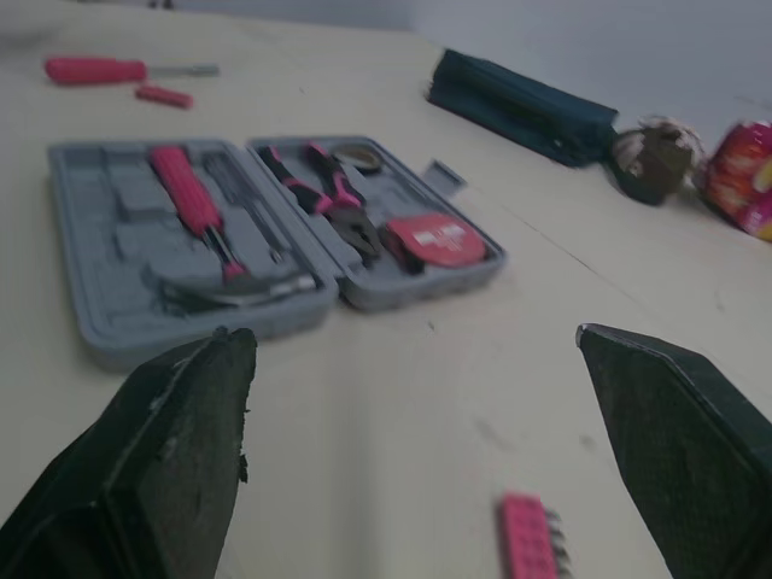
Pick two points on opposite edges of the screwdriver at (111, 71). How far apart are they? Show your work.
Actual span ≈ 17.2 cm
Opposite edges: (46, 71), (218, 71)
Span in pixels = 218 - 46 = 172 px
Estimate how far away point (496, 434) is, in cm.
23.0
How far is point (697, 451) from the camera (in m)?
0.064
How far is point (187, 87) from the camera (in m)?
0.494
